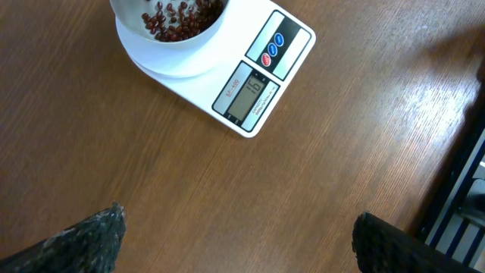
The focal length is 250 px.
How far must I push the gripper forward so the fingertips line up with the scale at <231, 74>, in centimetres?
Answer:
Roughly 22.1 centimetres.
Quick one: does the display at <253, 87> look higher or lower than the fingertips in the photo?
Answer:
In the photo, the display at <253, 87> appears higher than the fingertips.
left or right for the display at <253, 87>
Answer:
Looks like right.
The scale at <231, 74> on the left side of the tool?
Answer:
Yes.
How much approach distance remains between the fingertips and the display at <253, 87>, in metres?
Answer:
About 0.217 metres along the axis.
